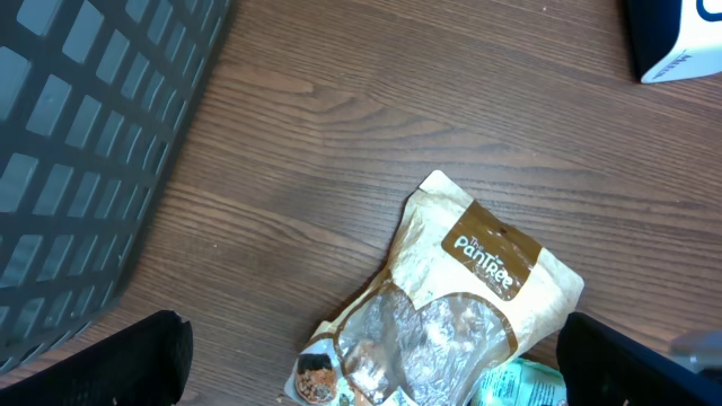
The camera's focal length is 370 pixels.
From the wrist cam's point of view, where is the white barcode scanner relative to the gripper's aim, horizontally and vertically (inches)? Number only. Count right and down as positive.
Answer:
[+10.0, -2.8]
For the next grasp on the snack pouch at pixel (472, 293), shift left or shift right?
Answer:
right
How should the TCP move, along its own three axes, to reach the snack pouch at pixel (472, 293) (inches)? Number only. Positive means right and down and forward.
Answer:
[+3.4, +4.6, +6.1]
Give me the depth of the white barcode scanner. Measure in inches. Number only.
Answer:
11.6
